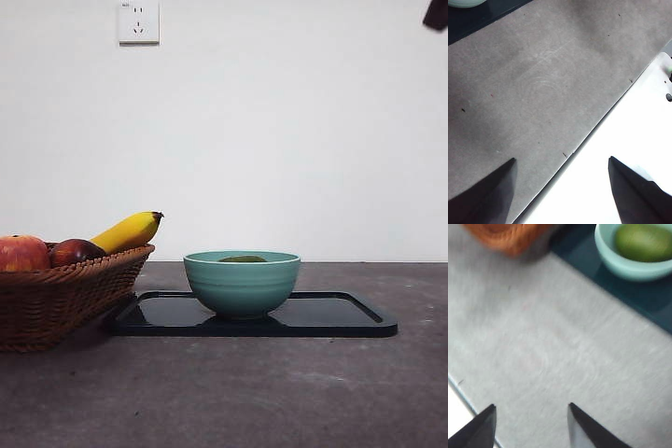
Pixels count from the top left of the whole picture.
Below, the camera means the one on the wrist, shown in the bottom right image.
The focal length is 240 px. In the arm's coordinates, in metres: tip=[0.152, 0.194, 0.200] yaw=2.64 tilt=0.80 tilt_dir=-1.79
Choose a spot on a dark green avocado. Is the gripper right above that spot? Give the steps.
Dark green avocado: pixel (646, 242)
Where the gripper would land: (572, 435)
Gap right in the picture ≈ 0.104 m
Gap up in the picture ≈ 0.212 m
Picture right, in the arm's axes = (cos(yaw), sin(yaw)) = (cos(2.64), sin(2.64)) = (-0.877, 0.481)
Picture up, in the arm's axes = (-sin(yaw), cos(yaw)) = (-0.481, -0.877)
Move = gap right × picture right + gap up × picture up = 0.104 × (-0.877, 0.481) + 0.212 × (-0.481, -0.877) = (-0.193, -0.136) m
Target = tip + move = (0.152, 0.194) + (-0.193, -0.136) = (-0.041, 0.058) m
Distance to move = √((-0.193)² + (-0.136)²) = 0.236 m
Lined up (within 0.02 m)? 0.236 ≥ 0.02, so no
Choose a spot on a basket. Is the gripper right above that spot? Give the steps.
Basket: pixel (507, 235)
Where the gripper would land: (572, 435)
Gap right in the picture ≈ -0.064 m
Gap up in the picture ≈ 0.247 m
Picture right, in the arm's axes = (cos(yaw), sin(yaw)) = (cos(2.64), sin(2.64)) = (-0.877, 0.481)
Picture up, in the arm's axes = (-sin(yaw), cos(yaw)) = (-0.481, -0.877)
Move = gap right × picture right + gap up × picture up = -0.064 × (-0.877, 0.481) + 0.247 × (-0.481, -0.877) = (-0.063, -0.247) m
Target = tip + move = (0.152, 0.194) + (-0.063, -0.247) = (0.089, -0.053) m
Distance to move = √((-0.063)² + (-0.247)²) = 0.255 m
Lined up (within 0.02 m)? 0.255 ≥ 0.02, so no
